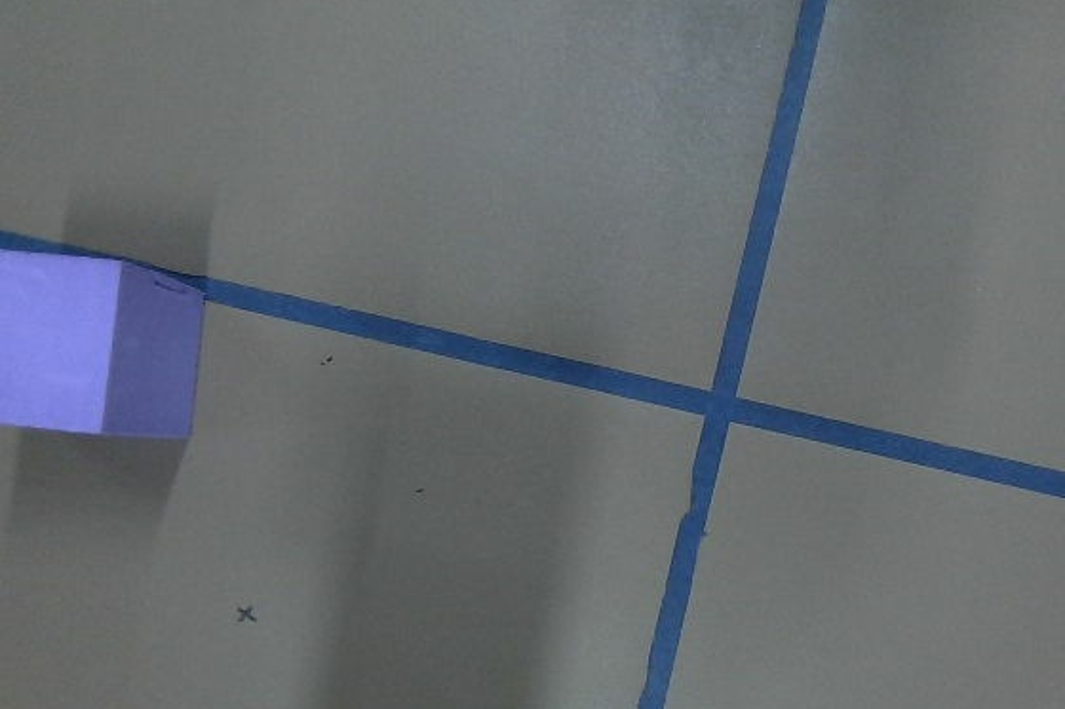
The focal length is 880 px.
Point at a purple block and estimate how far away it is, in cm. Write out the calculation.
Position in the image: (99, 335)
Edge pixels: (89, 433), (103, 259)
Size in pixels = √((103 - 89)² + (433 - 259)²) = 175 px
Actual size ≈ 5.9 cm
Distance from the camera = focal length · actual size / size in pixels = 880 · 5.9 / 175 = 29.7 cm
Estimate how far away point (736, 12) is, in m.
0.358
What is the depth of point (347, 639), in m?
0.350
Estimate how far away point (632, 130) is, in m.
0.357
